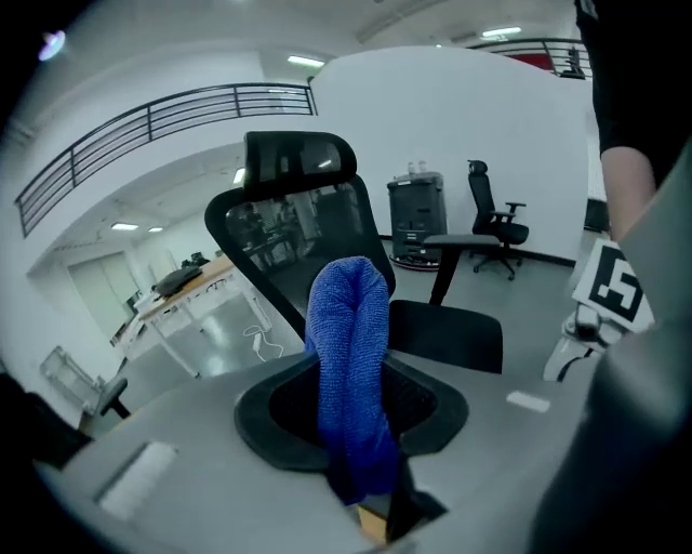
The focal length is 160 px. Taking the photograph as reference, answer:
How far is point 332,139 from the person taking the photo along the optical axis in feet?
1.345

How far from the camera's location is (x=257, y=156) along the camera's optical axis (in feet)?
0.926

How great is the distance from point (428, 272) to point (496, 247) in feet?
4.780

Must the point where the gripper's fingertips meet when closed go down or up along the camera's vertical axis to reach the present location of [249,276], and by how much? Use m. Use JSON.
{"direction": "up", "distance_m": 0.044}

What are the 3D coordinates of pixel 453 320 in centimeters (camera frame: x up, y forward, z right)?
(-17.7, 51.6, 37.9)

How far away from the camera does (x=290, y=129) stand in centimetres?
234.4

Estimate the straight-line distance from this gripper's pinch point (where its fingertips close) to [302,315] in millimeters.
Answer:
307

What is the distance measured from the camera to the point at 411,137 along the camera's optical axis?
1.788 meters

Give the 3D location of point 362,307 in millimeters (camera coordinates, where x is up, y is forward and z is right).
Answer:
(-22, 96, 9)

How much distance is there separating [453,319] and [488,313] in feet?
3.018

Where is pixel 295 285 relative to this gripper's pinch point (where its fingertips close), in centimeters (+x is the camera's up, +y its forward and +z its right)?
(2.1, 27.9, -13.8)

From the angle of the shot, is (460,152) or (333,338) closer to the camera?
(333,338)

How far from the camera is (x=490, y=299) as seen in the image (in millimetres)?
1153

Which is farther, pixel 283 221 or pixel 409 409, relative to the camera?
pixel 283 221

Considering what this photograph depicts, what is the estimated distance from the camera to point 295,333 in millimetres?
1431

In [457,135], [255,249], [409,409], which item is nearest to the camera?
[409,409]

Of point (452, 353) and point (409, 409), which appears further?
point (452, 353)

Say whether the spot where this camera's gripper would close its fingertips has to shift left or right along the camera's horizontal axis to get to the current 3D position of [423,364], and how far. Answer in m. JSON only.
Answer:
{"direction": "right", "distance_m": 0.028}

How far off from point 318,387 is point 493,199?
2.395m

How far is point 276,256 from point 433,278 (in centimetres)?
165.9

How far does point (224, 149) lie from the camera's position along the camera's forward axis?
1.941m

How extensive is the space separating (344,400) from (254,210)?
1.314 feet

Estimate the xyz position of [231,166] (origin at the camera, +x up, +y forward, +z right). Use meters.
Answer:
(2.386, 2.812, -2.622)

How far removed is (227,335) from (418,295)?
218.5 centimetres

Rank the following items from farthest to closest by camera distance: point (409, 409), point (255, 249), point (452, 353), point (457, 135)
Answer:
point (457, 135)
point (452, 353)
point (255, 249)
point (409, 409)

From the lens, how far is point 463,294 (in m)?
1.309

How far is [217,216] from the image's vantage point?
0.284 m
